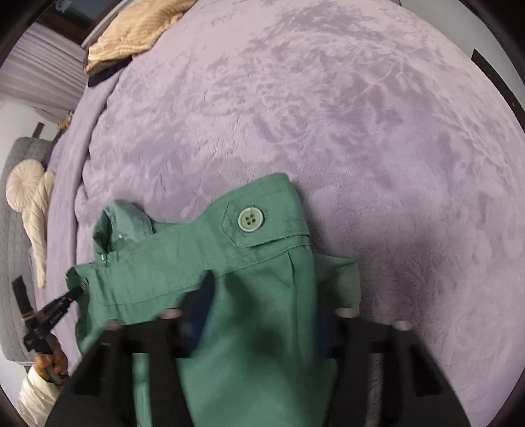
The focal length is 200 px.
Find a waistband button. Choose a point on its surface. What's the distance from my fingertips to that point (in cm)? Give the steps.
Where the fingertips would meet: at (259, 280), depth ≈ 12.9 cm
Waistband button: at (250, 219), depth ≈ 12.6 cm
Ahead = object depth - fingertip depth = 12.6 - 12.9 = -0.3 cm
Right of the fingertips ≈ -0.5 cm
Down from the fingertips ≈ -4.0 cm
Straight-line distance = sqrt(ahead^2 + right^2 + down^2) = sqrt((-0.3)^2 + (-0.5)^2 + (-4.0)^2) = 4.0 cm
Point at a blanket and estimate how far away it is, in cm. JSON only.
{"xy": [361, 131], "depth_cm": 13.6}
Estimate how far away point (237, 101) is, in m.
0.184
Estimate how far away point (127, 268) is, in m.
0.181
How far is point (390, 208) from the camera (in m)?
0.119
